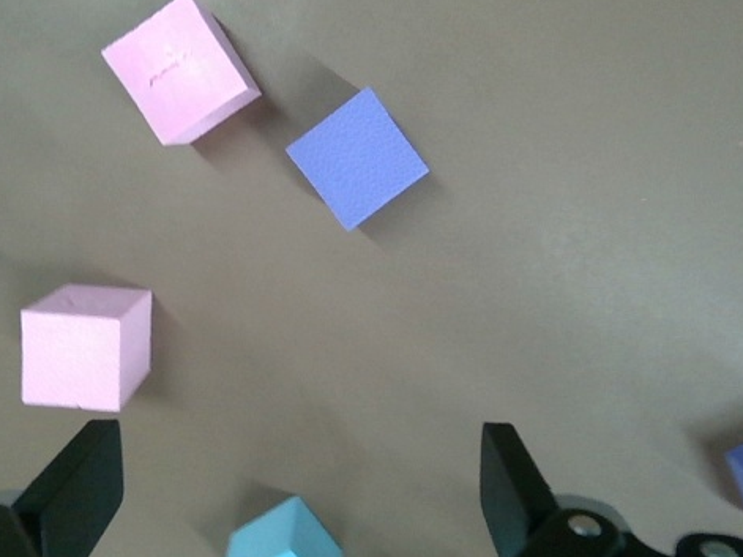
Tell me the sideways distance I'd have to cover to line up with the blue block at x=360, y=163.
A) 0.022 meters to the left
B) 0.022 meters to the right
B) 0.022 meters to the right
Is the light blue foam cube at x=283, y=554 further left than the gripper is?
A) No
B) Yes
B) Yes
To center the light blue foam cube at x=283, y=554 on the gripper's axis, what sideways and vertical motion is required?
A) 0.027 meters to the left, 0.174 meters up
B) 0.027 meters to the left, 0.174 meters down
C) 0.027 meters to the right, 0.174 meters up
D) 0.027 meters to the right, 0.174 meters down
B) 0.027 meters to the left, 0.174 meters down
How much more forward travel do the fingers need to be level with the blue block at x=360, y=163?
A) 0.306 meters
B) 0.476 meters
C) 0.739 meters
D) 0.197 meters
D) 0.197 meters
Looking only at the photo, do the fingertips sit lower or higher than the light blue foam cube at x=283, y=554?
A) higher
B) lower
A) higher
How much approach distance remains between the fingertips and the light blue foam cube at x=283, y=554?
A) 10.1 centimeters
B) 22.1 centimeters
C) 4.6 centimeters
B) 22.1 centimeters
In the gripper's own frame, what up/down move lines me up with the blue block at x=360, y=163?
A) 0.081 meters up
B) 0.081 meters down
A) 0.081 meters up
